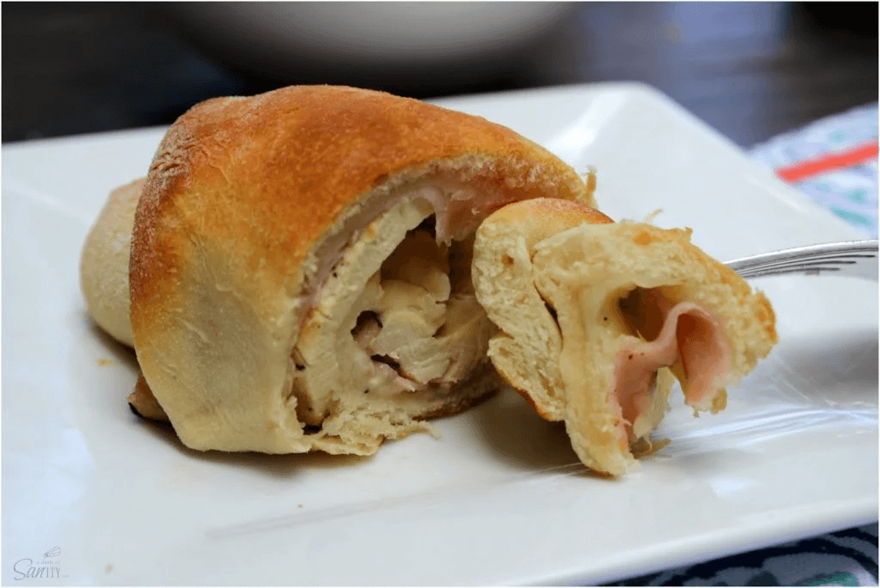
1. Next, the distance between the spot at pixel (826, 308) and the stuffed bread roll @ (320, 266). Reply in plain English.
Roughly 0.127 meters.
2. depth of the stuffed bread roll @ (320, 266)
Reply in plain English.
Looks like 0.229 meters.
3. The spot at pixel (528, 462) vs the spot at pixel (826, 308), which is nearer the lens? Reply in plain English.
The spot at pixel (528, 462) is in front.
